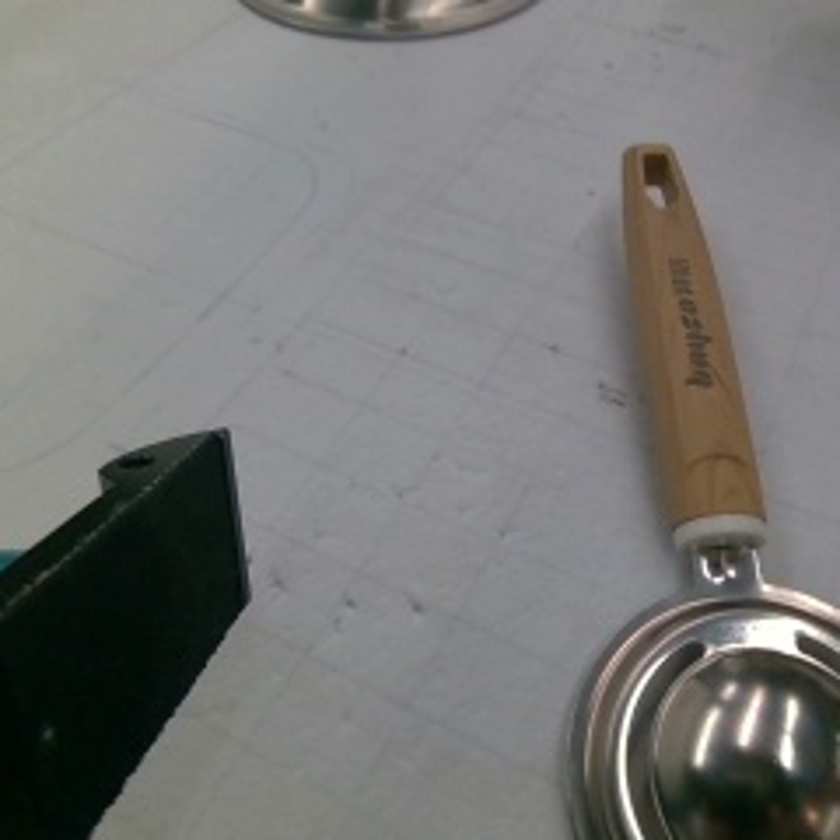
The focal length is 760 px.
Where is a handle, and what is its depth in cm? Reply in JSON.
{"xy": [701, 428], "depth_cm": 16.7}
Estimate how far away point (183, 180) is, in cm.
24.5
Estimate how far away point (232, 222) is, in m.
0.23
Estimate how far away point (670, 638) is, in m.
0.15
